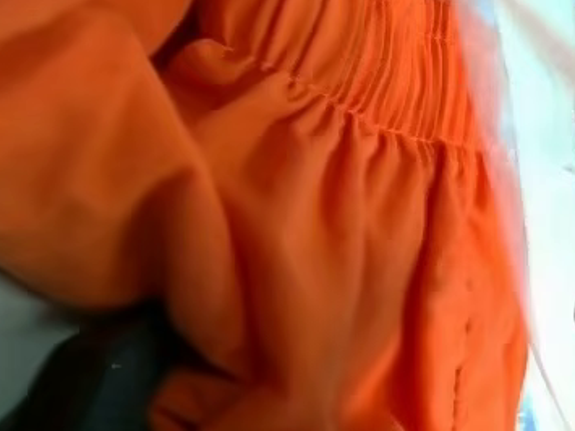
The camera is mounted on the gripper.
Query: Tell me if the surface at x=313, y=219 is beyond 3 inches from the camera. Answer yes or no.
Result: Yes
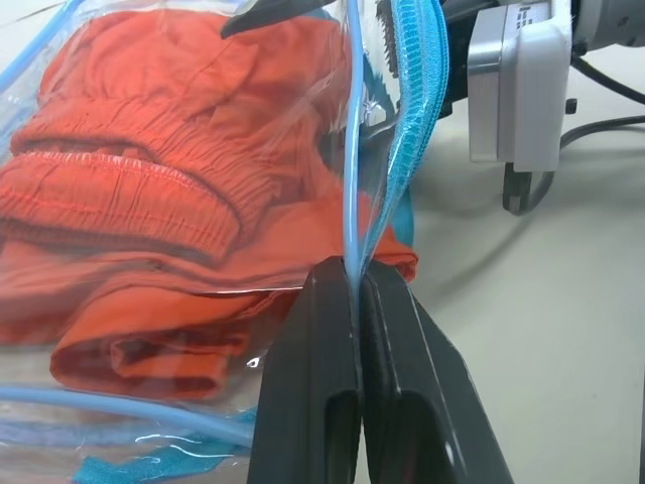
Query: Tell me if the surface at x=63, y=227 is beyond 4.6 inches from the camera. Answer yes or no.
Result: Yes
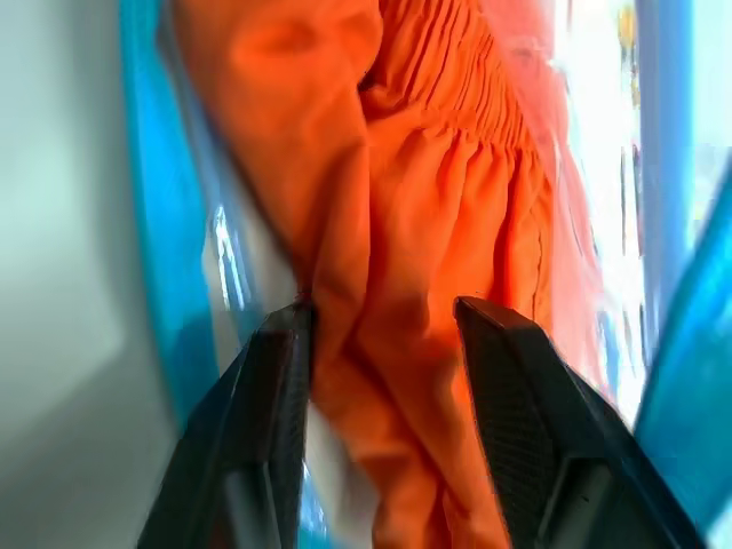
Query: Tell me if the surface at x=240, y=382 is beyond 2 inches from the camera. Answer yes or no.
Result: Yes
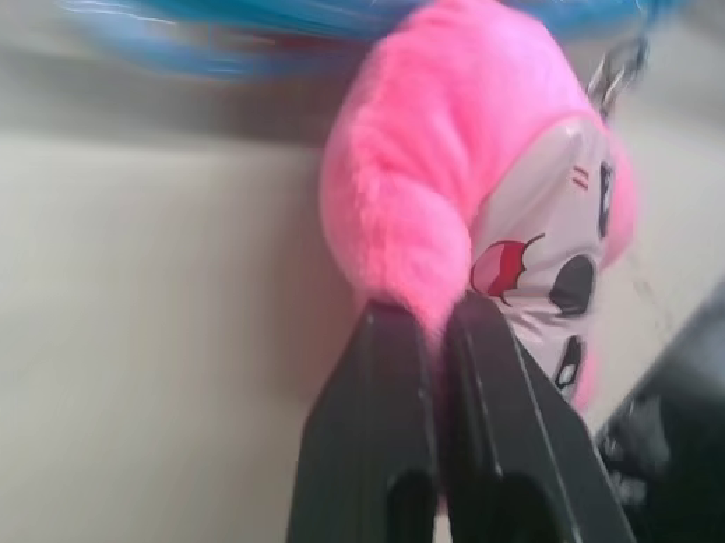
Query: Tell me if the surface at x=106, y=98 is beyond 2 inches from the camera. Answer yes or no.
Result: Yes
